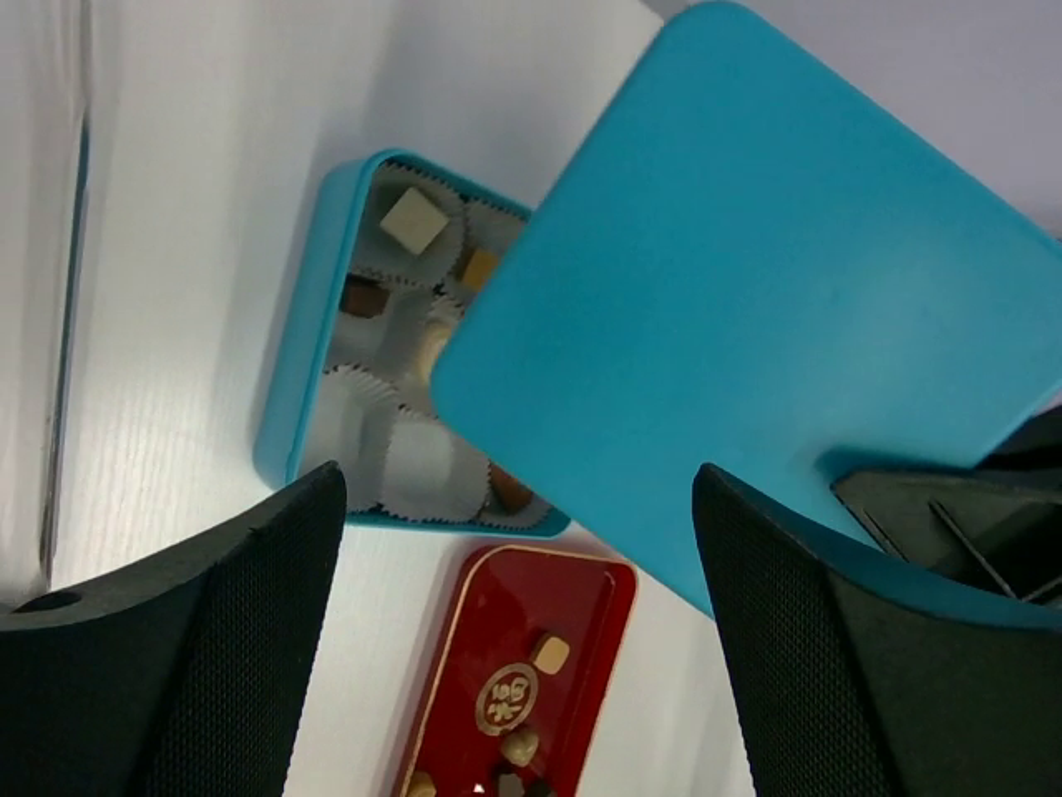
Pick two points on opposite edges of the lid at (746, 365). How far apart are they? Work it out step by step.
Physical span ≈ 17.7 cm
Edge pixels: (616, 546), (913, 135)
Span in pixels = sqrt((913 - 616)^2 + (546 - 135)^2) = 507 px
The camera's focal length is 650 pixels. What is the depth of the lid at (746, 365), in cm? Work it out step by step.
Depth = focal length * physical span / span in pixels = 650 * 17.7 / 507 = 22.7 cm
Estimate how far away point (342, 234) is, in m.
0.305
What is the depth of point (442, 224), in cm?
36.1
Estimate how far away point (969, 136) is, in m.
0.573
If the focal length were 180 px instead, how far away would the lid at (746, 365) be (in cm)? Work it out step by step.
Depth = focal length * physical span / span in pixels = 180 * 17.7 / 507 = 6.3 cm
